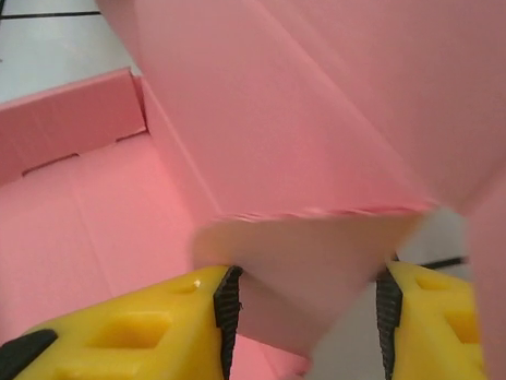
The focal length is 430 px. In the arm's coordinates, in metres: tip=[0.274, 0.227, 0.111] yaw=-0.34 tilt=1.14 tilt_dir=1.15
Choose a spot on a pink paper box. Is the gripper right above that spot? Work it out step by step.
Pink paper box: pixel (421, 40)
Going straight down, the gripper lands at: (308, 289)
Offset right in the picture ≈ 0.006 m
Offset up in the picture ≈ 0.014 m
Picture right, in the arm's axes = (cos(yaw), sin(yaw)) = (cos(-0.34), sin(-0.34)) = (0.943, -0.333)
Picture up, in the arm's axes = (-sin(yaw), cos(yaw)) = (0.333, 0.943)
Move = offset right · picture right + offset up · picture up = 0.006 · (0.943, -0.333) + 0.014 · (0.333, 0.943) = (0.010, 0.011) m
New position = tip + move = (0.274, 0.227) + (0.010, 0.011) = (0.284, 0.238) m
Length of the move = √(0.010² + 0.011²) = 0.015 m
Lined up (within 0.02 m)? 0.015 < 0.02, so yes
